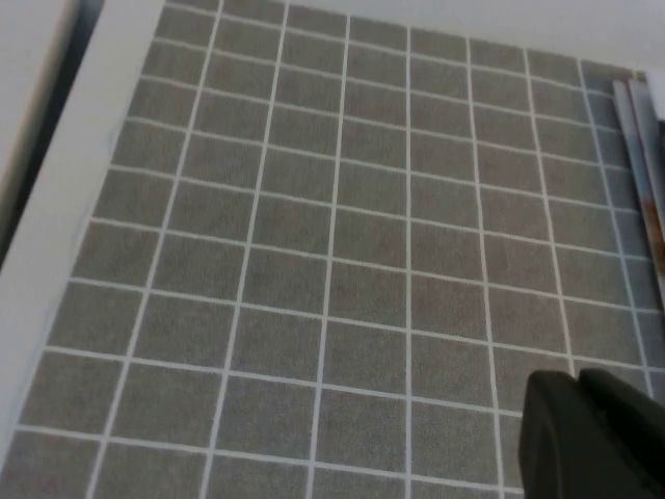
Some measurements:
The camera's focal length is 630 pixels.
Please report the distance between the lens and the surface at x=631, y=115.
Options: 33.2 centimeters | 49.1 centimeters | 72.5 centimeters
49.1 centimeters
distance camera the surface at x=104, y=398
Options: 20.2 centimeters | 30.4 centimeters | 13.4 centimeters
30.4 centimeters
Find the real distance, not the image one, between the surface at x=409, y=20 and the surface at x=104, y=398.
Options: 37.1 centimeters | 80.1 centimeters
37.1 centimeters
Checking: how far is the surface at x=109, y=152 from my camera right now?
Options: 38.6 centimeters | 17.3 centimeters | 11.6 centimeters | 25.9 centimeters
38.6 centimeters
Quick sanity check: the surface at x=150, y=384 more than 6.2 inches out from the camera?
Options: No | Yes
Yes
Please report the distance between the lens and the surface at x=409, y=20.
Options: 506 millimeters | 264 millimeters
506 millimeters
